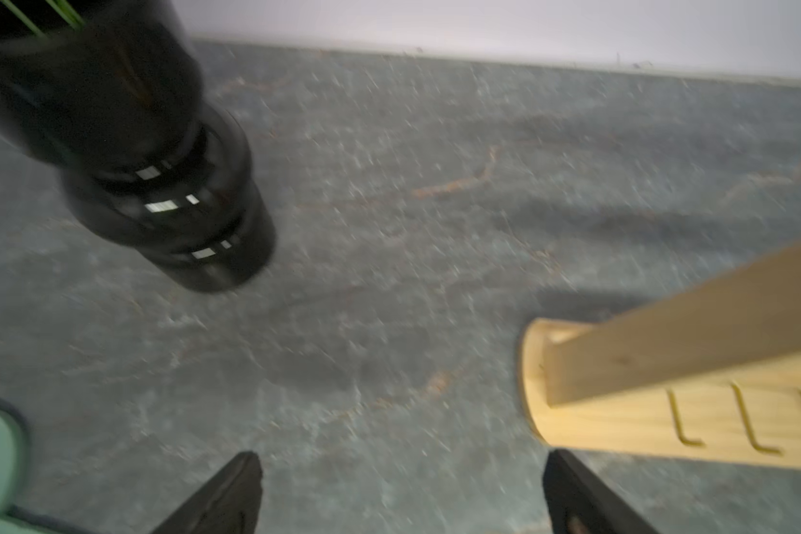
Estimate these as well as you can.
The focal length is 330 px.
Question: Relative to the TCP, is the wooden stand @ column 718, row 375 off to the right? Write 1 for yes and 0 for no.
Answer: 1

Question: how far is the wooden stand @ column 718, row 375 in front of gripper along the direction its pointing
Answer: About 36 millimeters.

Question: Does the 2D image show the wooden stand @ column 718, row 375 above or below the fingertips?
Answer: Above.

